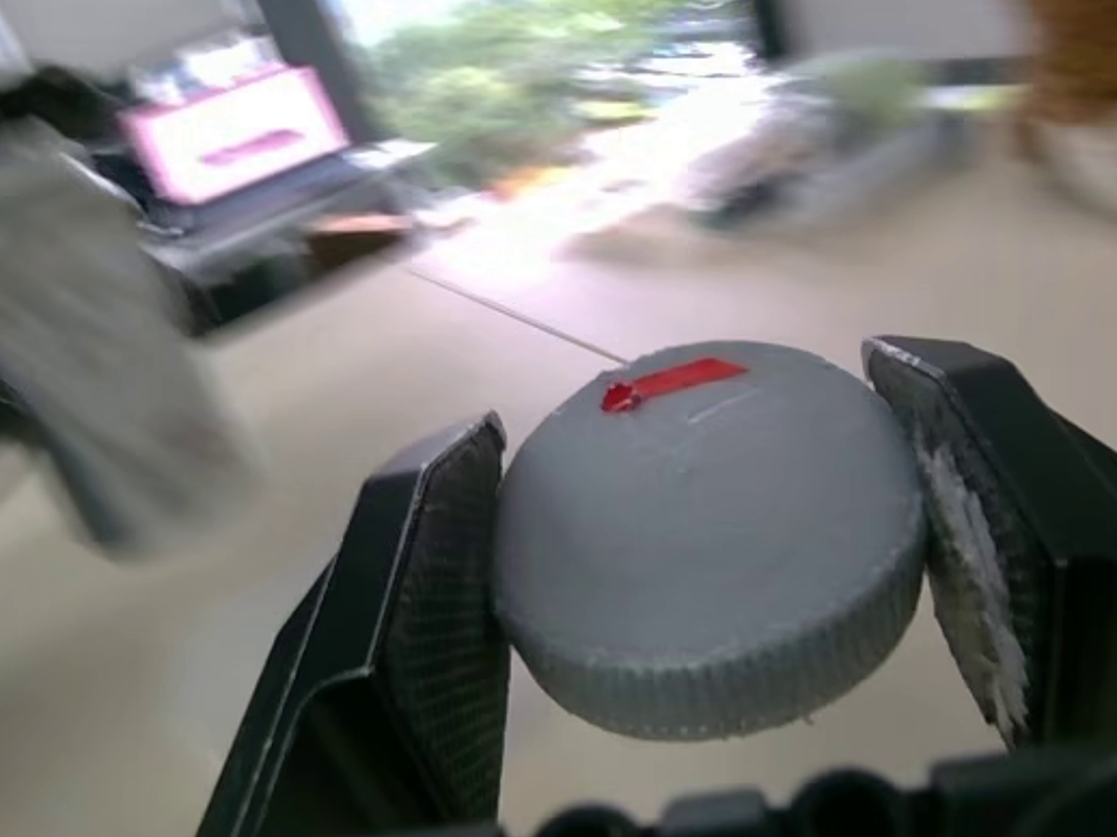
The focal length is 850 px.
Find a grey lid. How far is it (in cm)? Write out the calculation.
Pixel: (706, 531)
Edges: (494, 563), (923, 518)
Apparent size = √((923 - 494)² + (563 - 518)²) = 431 px
Real size ≈ 4.1 cm
Depth = focal length × real size / apparent size = 850 × 4.1 / 431 = 8.1 cm
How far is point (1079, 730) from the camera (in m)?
0.063
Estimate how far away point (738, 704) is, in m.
0.071
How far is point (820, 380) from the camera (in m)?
0.094
